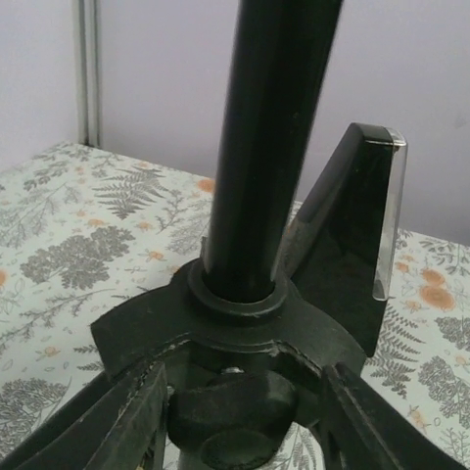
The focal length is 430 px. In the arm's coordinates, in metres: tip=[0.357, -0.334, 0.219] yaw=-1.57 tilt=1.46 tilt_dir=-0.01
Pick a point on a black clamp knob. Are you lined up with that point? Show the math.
Black clamp knob: pixel (230, 416)
Spot straight below the gripper: (244, 387)
Error right in the image ≈ -0.003 m
Error up in the image ≈ -0.011 m
Image right, in the arm's axes = (cos(yaw), sin(yaw)) = (cos(-1.57), sin(-1.57)) = (0.001, -1.000)
Image up, in the arm's axes = (-sin(yaw), cos(yaw)) = (1.000, 0.001)
Move = error right × image right + error up × image up = -0.003 × (0.001, -1.000) + (-0.011) × (1.000, 0.001) = (-0.011, 0.003) m
Goal = tip + move = (0.357, -0.334) + (-0.011, 0.003) = (0.346, -0.331) m
Distance to move = √((-0.011)² + 0.003²) = 0.011 m
Lined up (within 0.02 m)? 0.011 < 0.02, so yes
